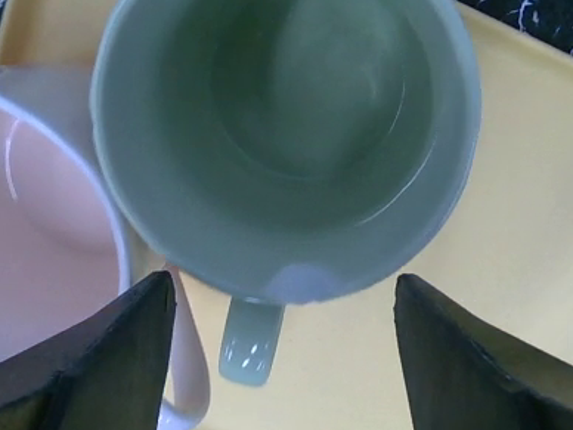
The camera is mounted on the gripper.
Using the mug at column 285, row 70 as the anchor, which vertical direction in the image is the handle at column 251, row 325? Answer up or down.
Down.

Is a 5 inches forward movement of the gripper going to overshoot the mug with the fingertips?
Yep.

